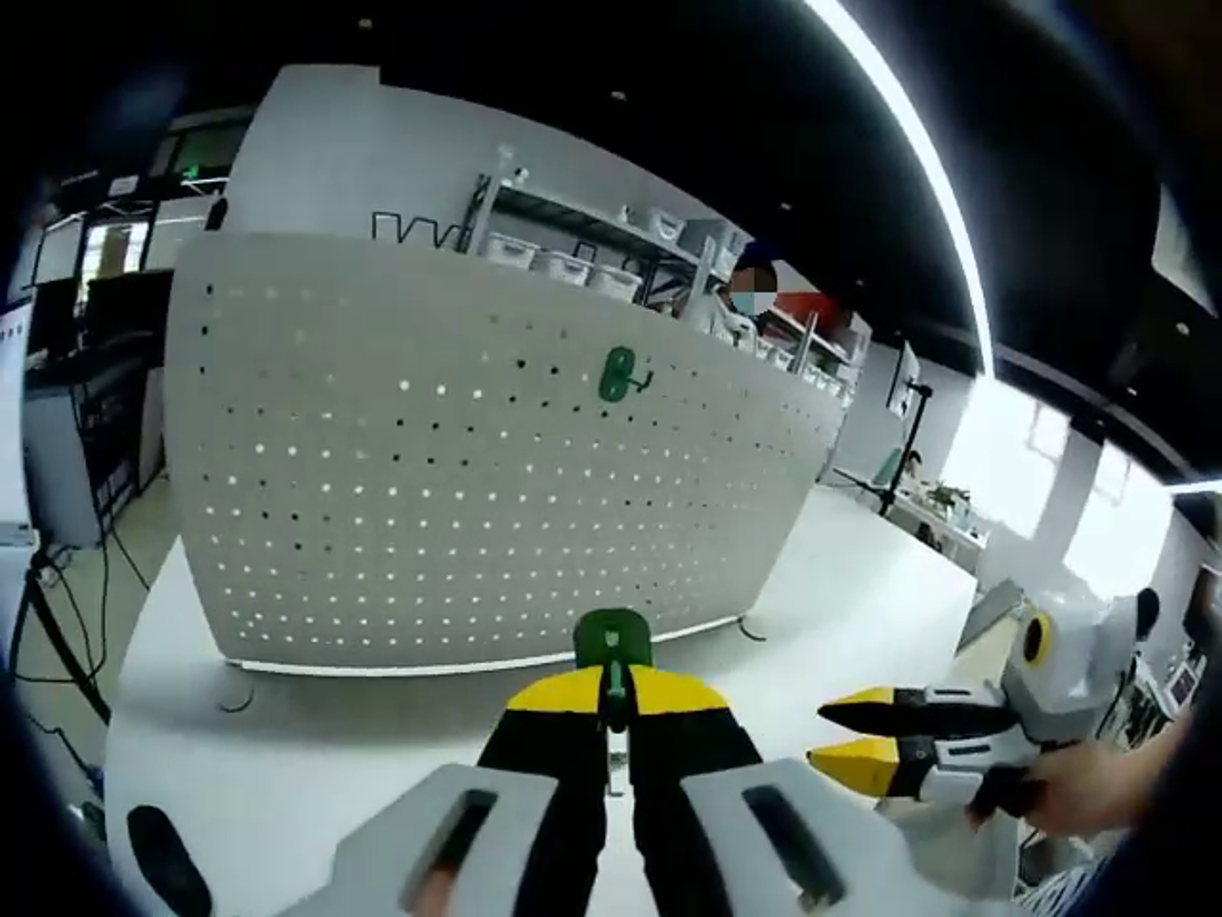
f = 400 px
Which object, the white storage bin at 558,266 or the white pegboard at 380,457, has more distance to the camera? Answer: white storage bin
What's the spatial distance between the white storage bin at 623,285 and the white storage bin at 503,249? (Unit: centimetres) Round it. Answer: 83
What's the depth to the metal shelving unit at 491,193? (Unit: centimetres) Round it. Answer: 165
